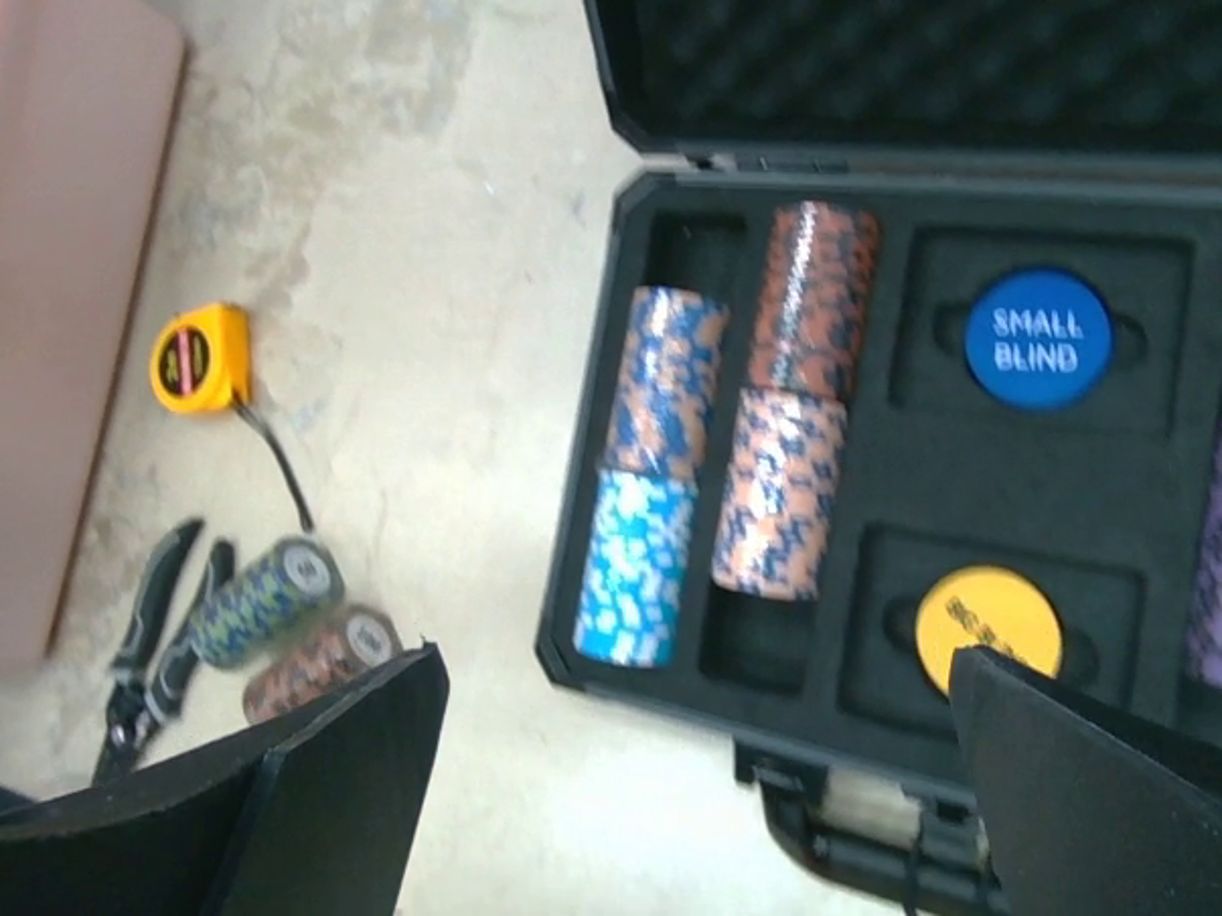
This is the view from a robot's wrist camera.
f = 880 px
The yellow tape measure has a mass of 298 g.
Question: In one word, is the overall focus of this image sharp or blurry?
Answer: Blurry

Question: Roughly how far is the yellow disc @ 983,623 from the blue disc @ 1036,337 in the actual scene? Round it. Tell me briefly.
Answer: 0.10 m or so.

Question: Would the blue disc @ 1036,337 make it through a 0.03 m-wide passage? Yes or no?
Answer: no

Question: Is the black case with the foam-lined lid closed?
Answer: No, it is open.

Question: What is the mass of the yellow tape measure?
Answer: It is 298 g.

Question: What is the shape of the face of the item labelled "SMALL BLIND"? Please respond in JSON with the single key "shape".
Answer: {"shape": "circle"}

